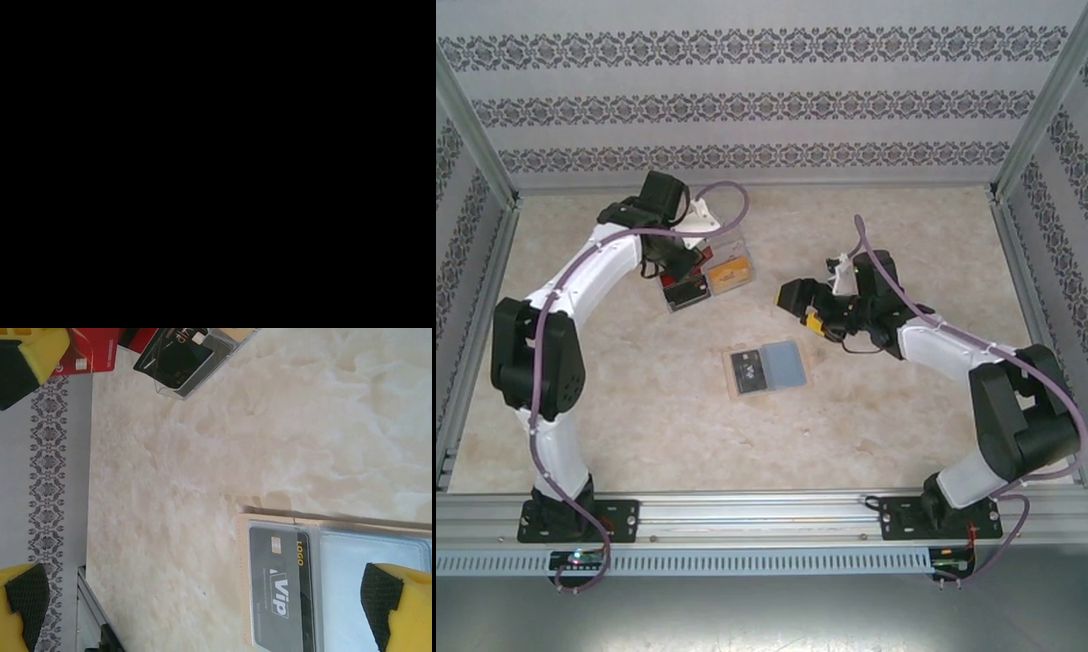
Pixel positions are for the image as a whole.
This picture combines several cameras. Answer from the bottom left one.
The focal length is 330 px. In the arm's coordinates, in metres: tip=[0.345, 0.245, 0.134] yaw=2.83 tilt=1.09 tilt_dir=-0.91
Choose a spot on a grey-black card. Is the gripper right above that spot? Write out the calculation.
Grey-black card: at (280, 587)
Going straight down, the gripper lands at: (407, 538)
Gap right in the picture ≈ -0.083 m
Gap up in the picture ≈ -0.045 m
Picture right, in the arm's axes = (cos(yaw), sin(yaw)) = (cos(2.83), sin(2.83)) = (-0.952, 0.307)
Picture up, in the arm's axes = (-sin(yaw), cos(yaw)) = (-0.307, -0.952)
Move = gap right × picture right + gap up × picture up = -0.083 × (-0.952, 0.307) + (-0.045) × (-0.307, -0.952) = (0.093, 0.017) m
Goal = tip + move = (0.345, 0.245) + (0.093, 0.017) = (0.438, 0.262) m
Distance to move = √(0.093² + 0.017²) = 0.095 m
Lined up (within 0.02 m)? 0.095 ≥ 0.02, so no
